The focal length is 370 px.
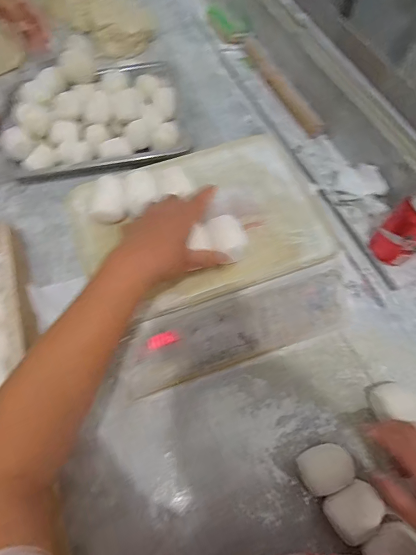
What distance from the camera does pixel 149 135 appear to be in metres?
0.677

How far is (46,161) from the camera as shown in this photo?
0.654 meters

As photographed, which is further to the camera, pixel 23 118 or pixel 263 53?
pixel 263 53

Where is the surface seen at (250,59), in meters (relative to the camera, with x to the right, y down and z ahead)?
(0.094, -0.492, 0.829)

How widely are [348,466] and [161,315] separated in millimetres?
285

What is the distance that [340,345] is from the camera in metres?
0.555

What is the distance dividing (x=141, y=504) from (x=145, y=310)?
23.8 centimetres

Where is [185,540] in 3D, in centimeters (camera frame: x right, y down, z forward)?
(-2.8, 31.0, 45.1)

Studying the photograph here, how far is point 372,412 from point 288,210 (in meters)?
0.291

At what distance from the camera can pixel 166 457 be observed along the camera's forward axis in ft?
1.601

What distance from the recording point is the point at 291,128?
73.2 cm

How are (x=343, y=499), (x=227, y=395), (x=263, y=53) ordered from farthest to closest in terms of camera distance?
(x=263, y=53), (x=227, y=395), (x=343, y=499)

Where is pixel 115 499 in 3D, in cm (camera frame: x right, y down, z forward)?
(-11.5, 27.4, 46.4)

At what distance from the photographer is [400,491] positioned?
0.404 meters

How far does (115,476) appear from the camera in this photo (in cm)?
47.4

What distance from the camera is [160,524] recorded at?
457 mm

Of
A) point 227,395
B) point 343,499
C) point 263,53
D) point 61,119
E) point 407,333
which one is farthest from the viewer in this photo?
point 263,53

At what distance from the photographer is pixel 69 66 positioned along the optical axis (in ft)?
2.166

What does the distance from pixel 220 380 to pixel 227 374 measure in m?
0.013

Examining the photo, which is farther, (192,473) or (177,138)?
(177,138)

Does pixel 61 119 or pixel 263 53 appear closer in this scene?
pixel 61 119

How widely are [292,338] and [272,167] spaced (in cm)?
25.6

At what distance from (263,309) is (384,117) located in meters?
0.392
